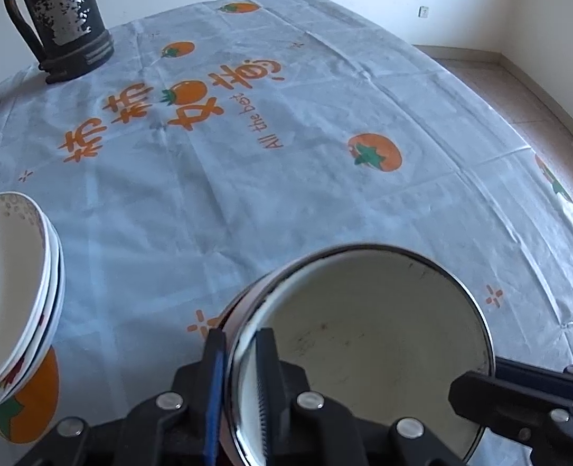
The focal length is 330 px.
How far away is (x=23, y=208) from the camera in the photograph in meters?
0.191

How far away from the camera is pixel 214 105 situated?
328 mm

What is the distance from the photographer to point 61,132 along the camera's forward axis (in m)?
0.312

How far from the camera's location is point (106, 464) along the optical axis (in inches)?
2.16

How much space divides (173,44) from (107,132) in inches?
9.43

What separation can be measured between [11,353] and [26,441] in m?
0.081

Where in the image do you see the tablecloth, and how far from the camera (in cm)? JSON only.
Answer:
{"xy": [303, 171], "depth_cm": 27.5}

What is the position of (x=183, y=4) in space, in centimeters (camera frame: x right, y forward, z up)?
(-49.8, 137.0, 125.8)

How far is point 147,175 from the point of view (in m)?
0.268

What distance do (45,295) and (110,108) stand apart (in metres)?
0.274

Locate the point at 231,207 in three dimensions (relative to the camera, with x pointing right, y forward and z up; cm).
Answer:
(-4.3, 25.0, 2.0)

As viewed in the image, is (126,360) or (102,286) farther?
(102,286)

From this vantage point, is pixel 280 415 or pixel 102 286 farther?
pixel 102 286

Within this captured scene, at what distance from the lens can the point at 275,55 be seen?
0.403 m

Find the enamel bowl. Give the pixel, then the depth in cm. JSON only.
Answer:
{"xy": [361, 329], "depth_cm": 14.7}

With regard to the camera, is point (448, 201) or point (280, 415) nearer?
point (280, 415)

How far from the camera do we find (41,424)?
14.4 cm

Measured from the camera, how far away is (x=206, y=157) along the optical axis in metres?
0.282

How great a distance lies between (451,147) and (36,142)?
0.490 metres
